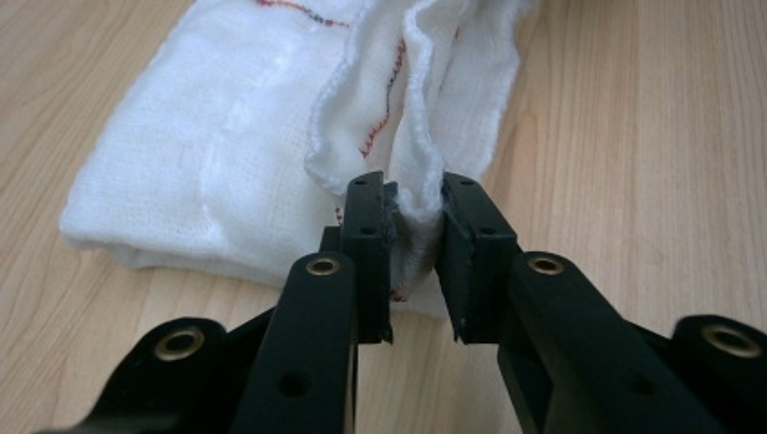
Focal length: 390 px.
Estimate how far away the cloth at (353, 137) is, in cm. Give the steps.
True size ~ 12.5 cm
Opposite edges: (122, 102), (490, 158)
Size in pixels = sqrt((490 - 122)**2 + (158 - 102)**2) = 372 px
Depth = focal length * true size / size in pixels = 390 * 12.5 / 372 = 13.1 cm
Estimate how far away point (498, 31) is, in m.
0.156
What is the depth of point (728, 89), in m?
0.146
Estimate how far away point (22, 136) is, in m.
0.181
